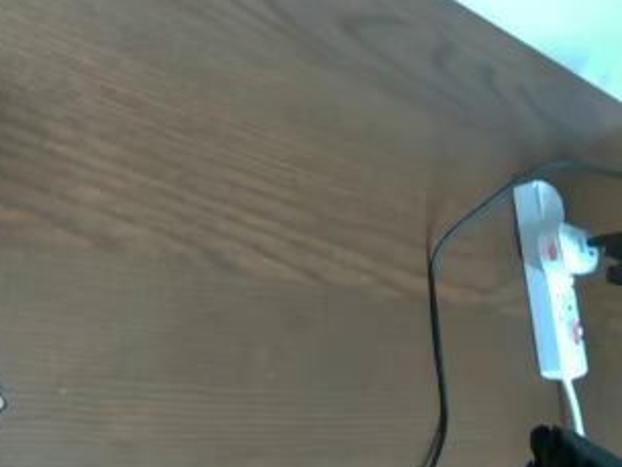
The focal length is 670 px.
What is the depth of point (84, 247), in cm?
39.0
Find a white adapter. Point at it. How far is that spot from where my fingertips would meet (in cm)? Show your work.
Where the fingertips would meet: pixel (230, 464), depth ≈ 9.5 cm
White adapter: pixel (559, 255), depth ≈ 65.7 cm
Ahead = object depth - fingertip depth = 65.7 - 9.5 = 56.2 cm
Right of the fingertips ≈ 32.3 cm
Down from the fingertips ≈ -0.8 cm
Straight-line distance = sqrt(ahead^2 + right^2 + down^2) = sqrt(56.2^2 + 32.3^2 + (-0.8)^2) = 64.8 cm
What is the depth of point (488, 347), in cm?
62.1
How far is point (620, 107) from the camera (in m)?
0.997
